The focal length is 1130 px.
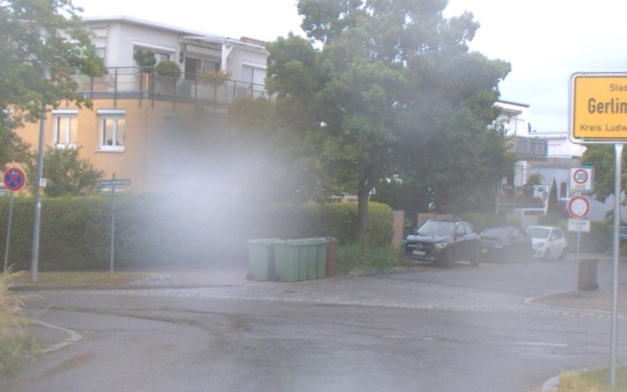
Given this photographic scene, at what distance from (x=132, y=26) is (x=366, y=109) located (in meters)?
14.8

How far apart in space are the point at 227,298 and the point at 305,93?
9.11 metres

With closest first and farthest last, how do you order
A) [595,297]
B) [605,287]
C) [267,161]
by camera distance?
[595,297] < [267,161] < [605,287]

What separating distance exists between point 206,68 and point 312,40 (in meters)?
11.7

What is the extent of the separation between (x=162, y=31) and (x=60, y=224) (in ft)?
40.3

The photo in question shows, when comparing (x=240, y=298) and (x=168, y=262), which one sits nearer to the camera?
(x=240, y=298)

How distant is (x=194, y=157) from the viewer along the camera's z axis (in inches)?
1692

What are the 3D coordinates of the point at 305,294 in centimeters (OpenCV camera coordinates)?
(-20, 229, 2747)

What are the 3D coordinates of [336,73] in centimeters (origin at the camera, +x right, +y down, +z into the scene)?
(71, -359, 3472)

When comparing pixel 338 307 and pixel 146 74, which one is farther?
pixel 146 74

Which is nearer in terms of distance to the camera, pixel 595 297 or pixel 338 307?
pixel 338 307

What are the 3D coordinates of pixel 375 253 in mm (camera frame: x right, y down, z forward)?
(1999, 1765, 36362)

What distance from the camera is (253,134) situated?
1338 inches

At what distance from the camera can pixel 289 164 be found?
107 feet

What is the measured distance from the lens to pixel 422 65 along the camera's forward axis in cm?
3352

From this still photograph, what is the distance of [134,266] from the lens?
34894mm

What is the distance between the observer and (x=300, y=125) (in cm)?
3415

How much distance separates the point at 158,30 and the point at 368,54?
12576 millimetres

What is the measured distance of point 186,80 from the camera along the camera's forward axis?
47198mm

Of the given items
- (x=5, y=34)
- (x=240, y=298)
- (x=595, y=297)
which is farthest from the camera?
(x=595, y=297)

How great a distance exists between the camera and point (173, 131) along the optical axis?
138 ft

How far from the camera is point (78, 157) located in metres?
42.6

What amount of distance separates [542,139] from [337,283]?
20.7 meters
